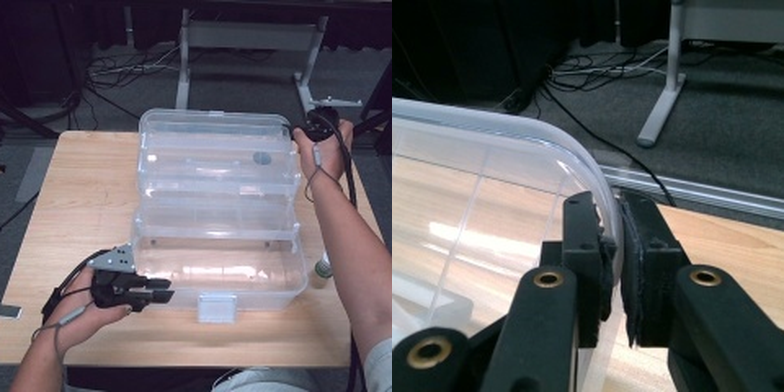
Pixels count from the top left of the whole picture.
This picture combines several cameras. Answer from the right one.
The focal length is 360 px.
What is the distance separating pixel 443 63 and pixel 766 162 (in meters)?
1.30

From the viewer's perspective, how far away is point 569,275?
71 millimetres

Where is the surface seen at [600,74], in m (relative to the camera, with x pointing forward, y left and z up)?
(1.731, -0.059, 0.594)

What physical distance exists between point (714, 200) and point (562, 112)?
76.6 cm

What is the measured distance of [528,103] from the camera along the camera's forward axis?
163.0 cm

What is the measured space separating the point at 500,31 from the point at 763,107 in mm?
1075

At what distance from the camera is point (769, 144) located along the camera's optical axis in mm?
1292

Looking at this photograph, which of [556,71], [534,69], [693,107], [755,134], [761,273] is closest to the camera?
[761,273]

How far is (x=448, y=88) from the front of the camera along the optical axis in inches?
59.51

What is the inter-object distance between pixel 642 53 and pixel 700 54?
27.8 cm

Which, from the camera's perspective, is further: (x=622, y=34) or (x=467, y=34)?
(x=622, y=34)

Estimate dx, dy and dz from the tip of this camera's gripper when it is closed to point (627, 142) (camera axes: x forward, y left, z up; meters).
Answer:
(1.265, -0.148, 0.214)

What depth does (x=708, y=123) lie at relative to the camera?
55.37 inches

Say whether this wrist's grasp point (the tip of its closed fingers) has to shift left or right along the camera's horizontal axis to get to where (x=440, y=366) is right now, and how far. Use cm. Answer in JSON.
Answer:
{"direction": "left", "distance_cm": 2.8}

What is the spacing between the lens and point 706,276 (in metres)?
0.07

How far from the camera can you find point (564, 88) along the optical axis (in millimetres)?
1681

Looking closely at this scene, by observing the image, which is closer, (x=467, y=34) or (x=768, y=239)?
(x=768, y=239)

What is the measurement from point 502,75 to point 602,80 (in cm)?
47.5

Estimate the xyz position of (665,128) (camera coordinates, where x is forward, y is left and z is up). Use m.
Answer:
(1.412, -0.306, 0.268)

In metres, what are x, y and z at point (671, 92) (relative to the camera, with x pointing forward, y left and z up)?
(1.516, -0.356, 0.441)

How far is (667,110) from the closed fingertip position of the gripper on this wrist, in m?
1.41

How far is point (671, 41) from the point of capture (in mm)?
1398

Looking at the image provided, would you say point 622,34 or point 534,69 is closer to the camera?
point 534,69

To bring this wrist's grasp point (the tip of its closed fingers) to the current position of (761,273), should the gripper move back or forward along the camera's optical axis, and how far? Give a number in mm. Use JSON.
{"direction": "forward", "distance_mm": 154}

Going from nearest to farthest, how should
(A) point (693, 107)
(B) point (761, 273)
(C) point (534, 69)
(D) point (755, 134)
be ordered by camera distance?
(B) point (761, 273) → (D) point (755, 134) → (A) point (693, 107) → (C) point (534, 69)

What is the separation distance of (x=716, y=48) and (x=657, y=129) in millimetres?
734

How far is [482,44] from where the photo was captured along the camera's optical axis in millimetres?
1396
